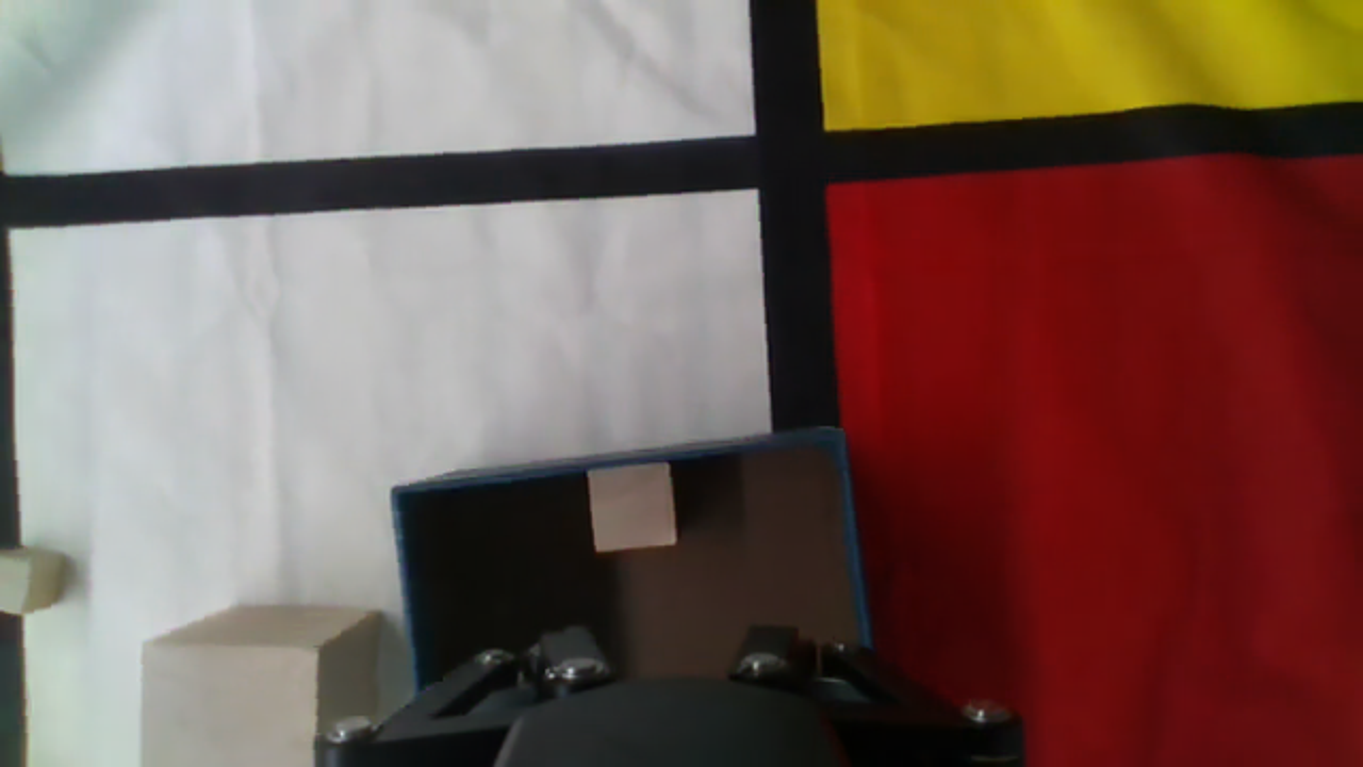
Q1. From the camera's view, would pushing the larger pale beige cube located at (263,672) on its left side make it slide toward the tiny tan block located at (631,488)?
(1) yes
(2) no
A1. 1

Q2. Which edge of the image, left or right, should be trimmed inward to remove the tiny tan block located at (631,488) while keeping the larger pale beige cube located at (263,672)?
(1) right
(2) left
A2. 1

